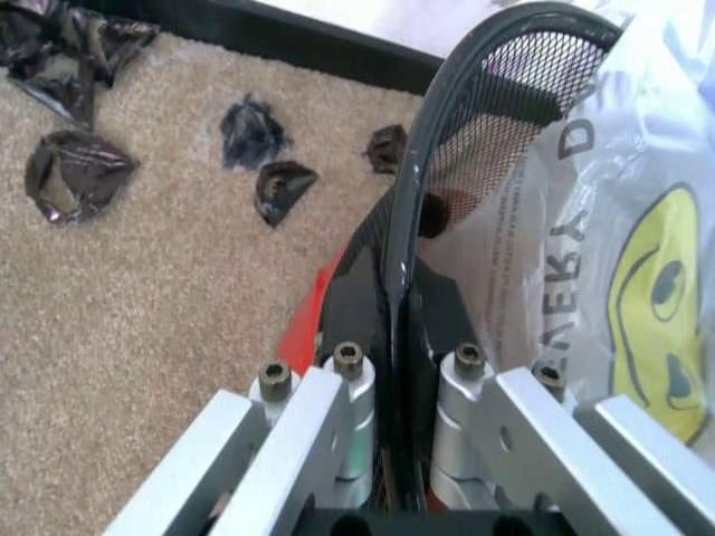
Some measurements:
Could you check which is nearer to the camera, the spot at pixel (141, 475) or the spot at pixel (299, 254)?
the spot at pixel (141, 475)
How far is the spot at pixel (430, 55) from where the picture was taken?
41.3 cm
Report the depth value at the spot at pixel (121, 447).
27.8 cm
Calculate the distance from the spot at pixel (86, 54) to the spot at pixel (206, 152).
11.4 cm
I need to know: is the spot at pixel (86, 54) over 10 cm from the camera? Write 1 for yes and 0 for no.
1
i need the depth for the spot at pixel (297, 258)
36.6 cm
